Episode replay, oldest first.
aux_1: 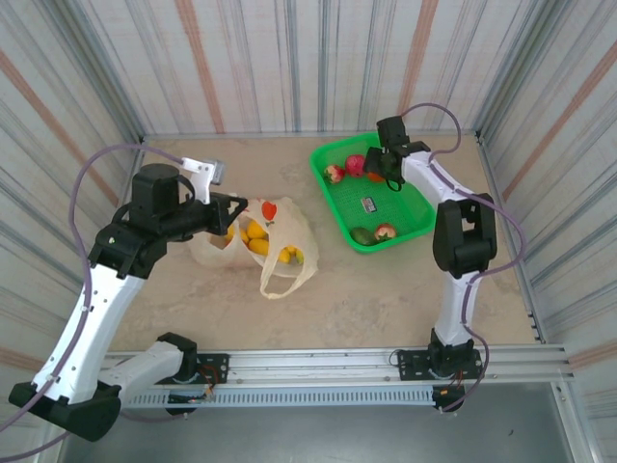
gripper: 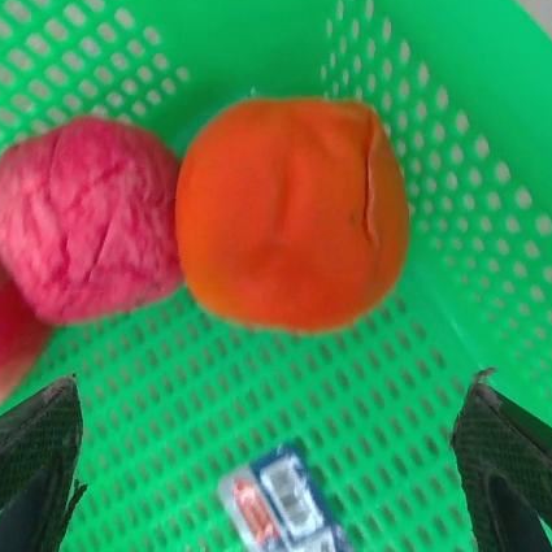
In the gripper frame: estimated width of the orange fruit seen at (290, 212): 6.6 cm
